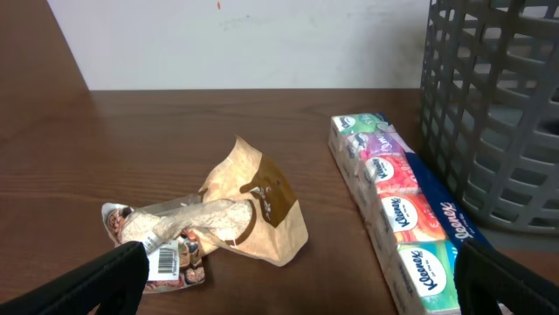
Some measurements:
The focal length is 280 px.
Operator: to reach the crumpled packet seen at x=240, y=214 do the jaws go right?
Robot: No
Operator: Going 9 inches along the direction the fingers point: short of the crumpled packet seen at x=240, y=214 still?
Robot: No
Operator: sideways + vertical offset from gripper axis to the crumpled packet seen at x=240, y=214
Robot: 1.5 inches to the left and 3.9 inches down
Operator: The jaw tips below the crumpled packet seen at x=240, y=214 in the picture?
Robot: Yes
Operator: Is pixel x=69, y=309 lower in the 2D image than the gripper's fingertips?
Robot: Yes
